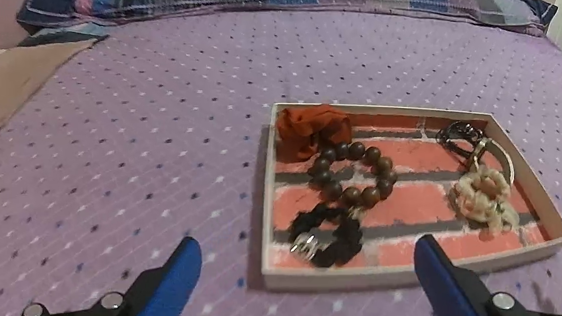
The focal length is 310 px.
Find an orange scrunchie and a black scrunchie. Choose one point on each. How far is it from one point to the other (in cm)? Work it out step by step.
Orange scrunchie: pixel (301, 127), depth ≈ 33.9 cm
Black scrunchie: pixel (345, 247), depth ≈ 26.5 cm
Difference across the image ≈ 11.9 cm
Depth difference = 33.9 - 26.5 = 7.4 cm
Distance = sqrt(difference across the image^2 + depth difference^2) = sqrt(11.9^2 + 7.4^2) = 14.0 cm
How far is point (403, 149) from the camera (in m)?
0.398
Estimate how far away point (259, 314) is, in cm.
22.5
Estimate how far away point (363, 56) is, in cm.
63.7
